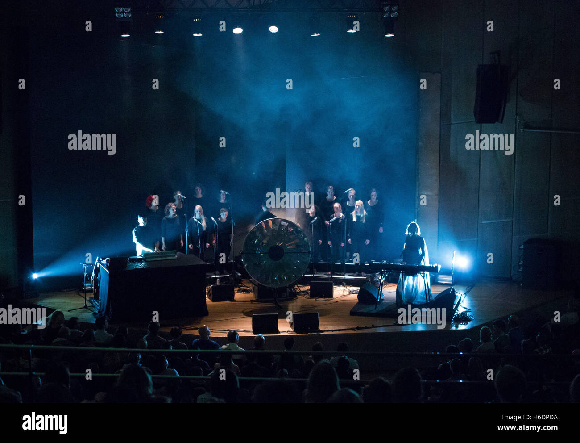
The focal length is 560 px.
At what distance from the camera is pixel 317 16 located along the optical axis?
415 inches

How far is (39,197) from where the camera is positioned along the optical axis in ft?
35.2

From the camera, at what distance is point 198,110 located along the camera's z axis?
41.2 ft

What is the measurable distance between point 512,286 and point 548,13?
5285mm

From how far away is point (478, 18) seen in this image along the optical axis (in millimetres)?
11562

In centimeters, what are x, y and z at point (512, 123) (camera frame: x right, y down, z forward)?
(448, -197, 1138)

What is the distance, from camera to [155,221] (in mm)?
11328

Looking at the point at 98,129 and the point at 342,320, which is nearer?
the point at 342,320

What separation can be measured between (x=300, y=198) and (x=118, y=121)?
423 cm

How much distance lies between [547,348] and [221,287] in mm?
5648

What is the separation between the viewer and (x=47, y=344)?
6.05m

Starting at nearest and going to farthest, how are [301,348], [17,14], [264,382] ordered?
[264,382], [301,348], [17,14]

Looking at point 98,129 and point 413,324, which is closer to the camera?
point 413,324

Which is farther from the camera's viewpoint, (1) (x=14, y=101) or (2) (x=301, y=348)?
(1) (x=14, y=101)

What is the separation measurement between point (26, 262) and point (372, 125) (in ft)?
25.4

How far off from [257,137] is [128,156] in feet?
9.66

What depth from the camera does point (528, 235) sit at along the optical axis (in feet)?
37.3

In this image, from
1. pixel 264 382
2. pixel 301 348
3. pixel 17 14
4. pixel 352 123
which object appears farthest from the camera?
pixel 352 123

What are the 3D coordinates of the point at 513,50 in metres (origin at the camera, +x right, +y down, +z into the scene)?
(4.45, -3.40, 11.23)

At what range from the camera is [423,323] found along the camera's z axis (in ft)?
28.2

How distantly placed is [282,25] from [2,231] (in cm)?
710

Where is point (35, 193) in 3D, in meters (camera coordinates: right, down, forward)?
(-4.82, -0.53, 10.69)

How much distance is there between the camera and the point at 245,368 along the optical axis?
5.71 meters
